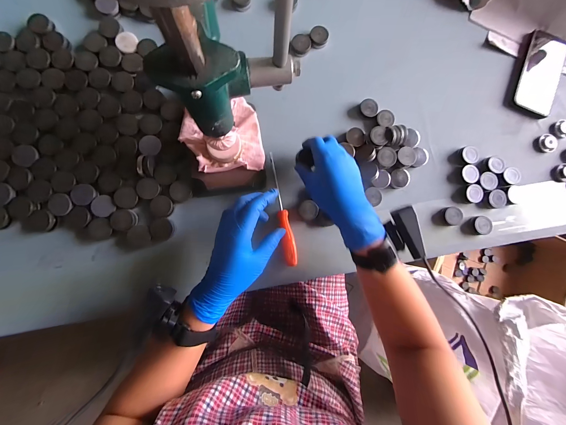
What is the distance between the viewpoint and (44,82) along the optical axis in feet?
1.23

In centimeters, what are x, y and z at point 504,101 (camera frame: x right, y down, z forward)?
(43.5, -21.9, 47.6)

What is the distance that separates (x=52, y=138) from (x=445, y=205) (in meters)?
0.65

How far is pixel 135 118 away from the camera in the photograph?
0.39m

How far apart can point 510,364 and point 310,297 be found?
0.31 meters

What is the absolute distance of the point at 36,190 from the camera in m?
0.36

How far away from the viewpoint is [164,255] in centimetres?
38.0

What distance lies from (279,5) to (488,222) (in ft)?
1.56

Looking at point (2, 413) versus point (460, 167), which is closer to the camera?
point (460, 167)

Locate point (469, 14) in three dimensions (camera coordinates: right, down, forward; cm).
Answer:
(37.0, -39.2, 47.9)

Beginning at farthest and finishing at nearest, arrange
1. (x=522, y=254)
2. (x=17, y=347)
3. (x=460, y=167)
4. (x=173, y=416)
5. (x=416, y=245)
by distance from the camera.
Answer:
1. (x=522, y=254)
2. (x=17, y=347)
3. (x=460, y=167)
4. (x=416, y=245)
5. (x=173, y=416)

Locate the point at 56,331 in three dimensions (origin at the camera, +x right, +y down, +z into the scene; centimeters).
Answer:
(-99.6, 52.3, 106.4)

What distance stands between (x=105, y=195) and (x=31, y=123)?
0.16m

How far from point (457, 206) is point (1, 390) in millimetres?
1787

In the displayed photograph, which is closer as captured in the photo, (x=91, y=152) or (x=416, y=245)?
(x=416, y=245)

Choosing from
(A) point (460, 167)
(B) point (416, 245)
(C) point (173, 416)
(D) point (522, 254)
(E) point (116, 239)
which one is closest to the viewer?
(C) point (173, 416)

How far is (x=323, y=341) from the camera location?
42.7 centimetres

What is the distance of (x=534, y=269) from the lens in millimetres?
1135

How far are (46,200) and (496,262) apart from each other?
1.64 m

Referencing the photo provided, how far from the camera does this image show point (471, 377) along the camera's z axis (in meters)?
0.43

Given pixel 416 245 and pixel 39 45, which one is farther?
pixel 39 45

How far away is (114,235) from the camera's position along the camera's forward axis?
373 mm

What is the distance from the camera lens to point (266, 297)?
0.48 metres
